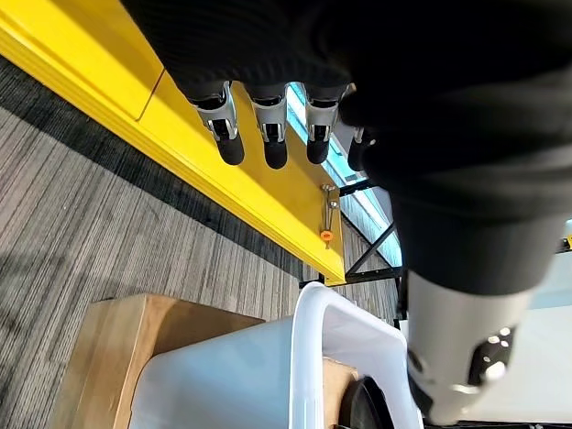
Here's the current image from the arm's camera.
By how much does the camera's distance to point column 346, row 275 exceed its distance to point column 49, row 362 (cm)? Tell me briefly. 55.4 cm behind.
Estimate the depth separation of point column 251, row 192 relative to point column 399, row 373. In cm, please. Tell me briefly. Estimated 17.7 cm.
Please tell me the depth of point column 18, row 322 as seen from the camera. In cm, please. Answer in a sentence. It's 44.0 cm away.
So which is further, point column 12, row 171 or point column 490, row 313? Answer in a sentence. Point column 12, row 171 is the farther one.
